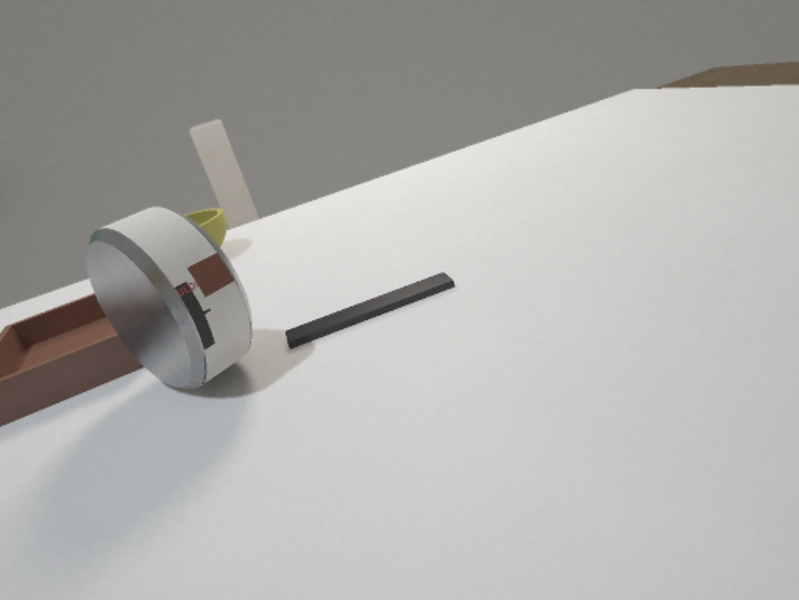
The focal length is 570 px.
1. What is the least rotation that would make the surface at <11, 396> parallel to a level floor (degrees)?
90
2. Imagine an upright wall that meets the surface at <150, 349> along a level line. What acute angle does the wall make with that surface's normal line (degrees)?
90
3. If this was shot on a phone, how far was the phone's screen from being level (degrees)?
67
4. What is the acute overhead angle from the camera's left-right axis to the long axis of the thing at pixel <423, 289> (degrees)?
16
